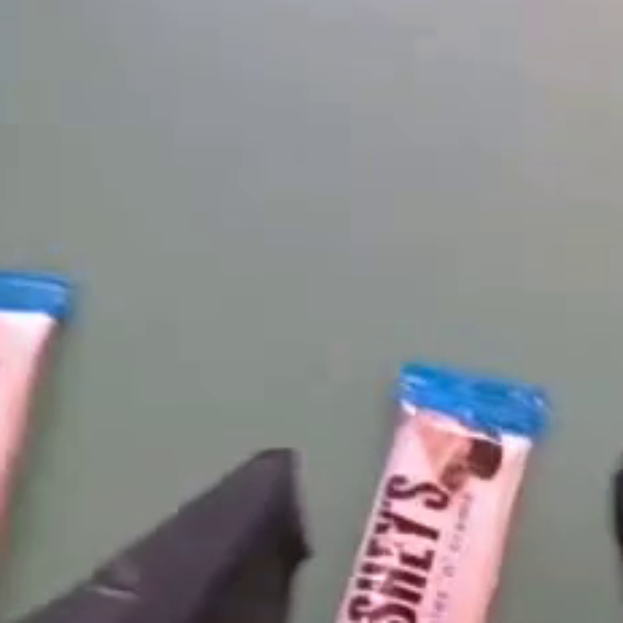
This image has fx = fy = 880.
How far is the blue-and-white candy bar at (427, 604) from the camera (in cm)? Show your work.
Physical size ≈ 3.0 cm
Opposite edges: (345, 585), (487, 618)
Apparent size = √((487 − 345)² + (618 − 585)²) = 146 px
Distance from the camera = focal length × physical size / apparent size = 880 × 3.0 / 146 = 18.1 cm
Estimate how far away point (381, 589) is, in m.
0.182
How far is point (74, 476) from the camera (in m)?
0.191
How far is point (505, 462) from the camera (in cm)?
19.5
